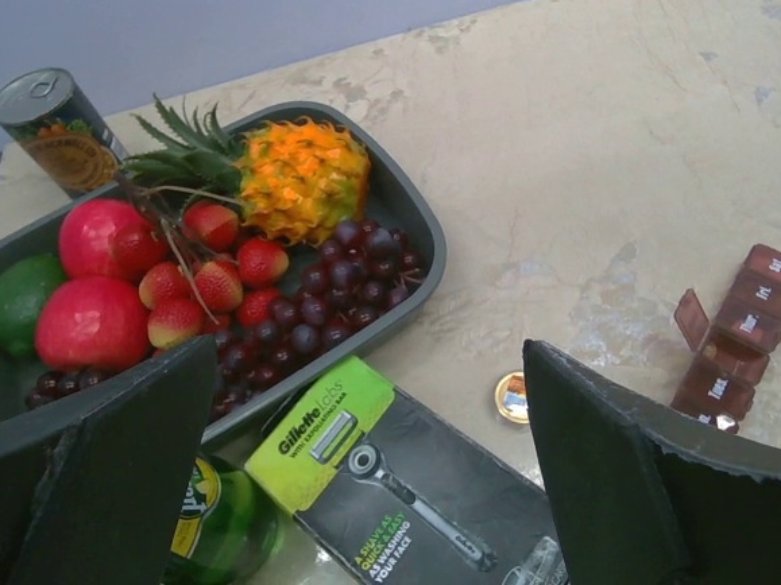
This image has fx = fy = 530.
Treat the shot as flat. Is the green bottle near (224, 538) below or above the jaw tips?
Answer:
below
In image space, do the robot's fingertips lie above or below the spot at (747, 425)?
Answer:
above
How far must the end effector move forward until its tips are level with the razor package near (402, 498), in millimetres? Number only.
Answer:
20
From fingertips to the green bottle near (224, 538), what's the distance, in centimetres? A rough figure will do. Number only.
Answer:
19
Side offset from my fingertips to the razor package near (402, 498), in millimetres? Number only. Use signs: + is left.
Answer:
-11
